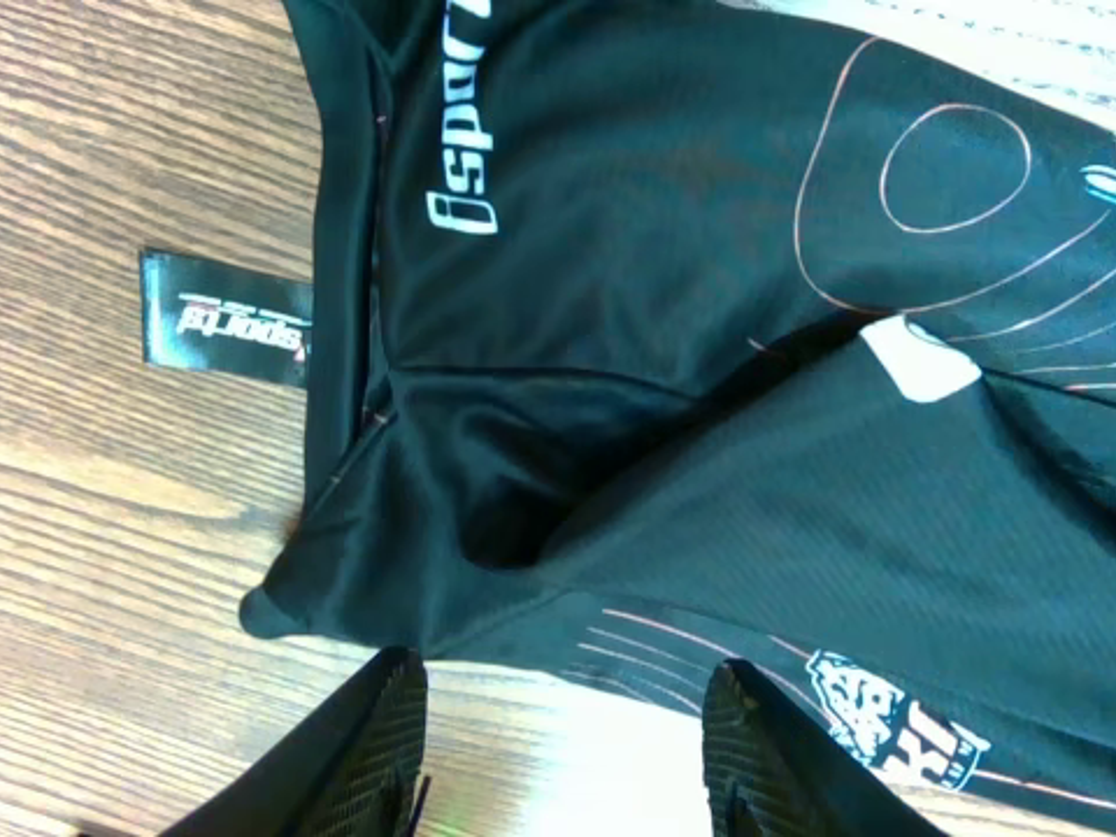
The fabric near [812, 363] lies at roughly 166mm from the camera.
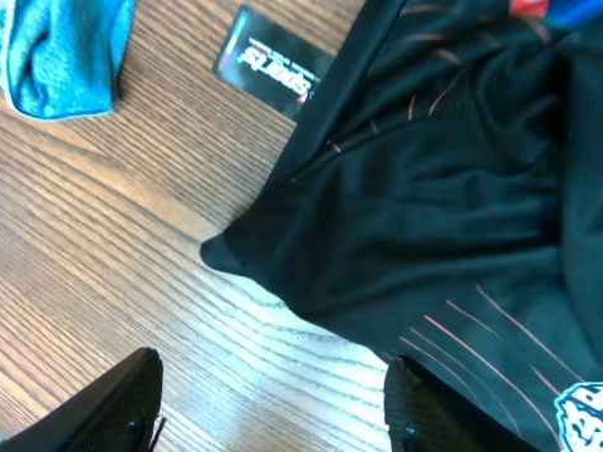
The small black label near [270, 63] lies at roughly 169mm from the camera.
